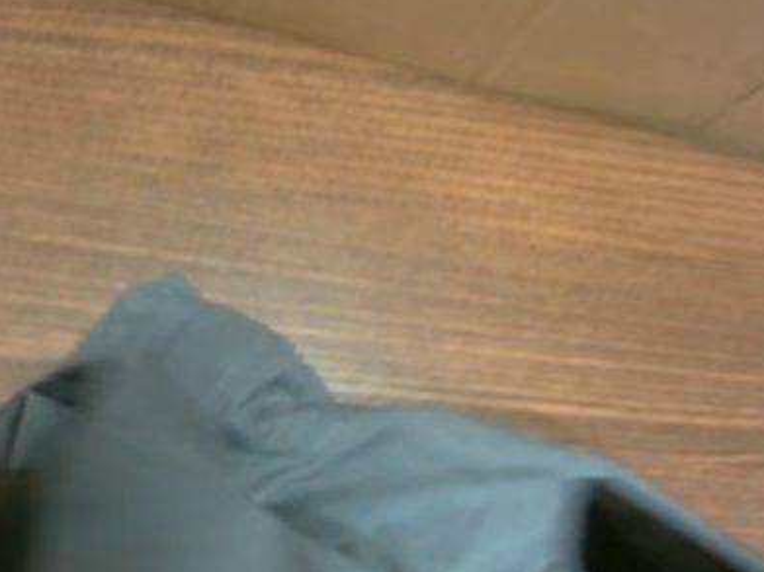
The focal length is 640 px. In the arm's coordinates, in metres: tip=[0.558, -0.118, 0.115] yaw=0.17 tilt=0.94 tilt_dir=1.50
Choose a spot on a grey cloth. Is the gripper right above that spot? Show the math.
Grey cloth: at (254, 504)
Going straight down, the gripper lands at: (193, 542)
Error right in the picture ≈ 0.019 m
Error up in the picture ≈ 0.012 m
Picture right, in the arm's axes = (cos(yaw), sin(yaw)) = (cos(0.17), sin(0.17)) = (0.986, 0.169)
Picture up, in the arm's axes = (-sin(yaw), cos(yaw)) = (-0.169, 0.986)
Move = error right * picture right + error up * picture up = 0.019 * (0.986, 0.169) + 0.012 * (-0.169, 0.986) = (0.017, 0.015) m
Target = tip + move = (0.558, -0.118) + (0.017, 0.015) = (0.575, -0.103) m
Length of the move = sqrt(0.017^2 + 0.015^2) = 0.023 m
Lined up (within 0.02 m)? 0.023 >= 0.02, so no
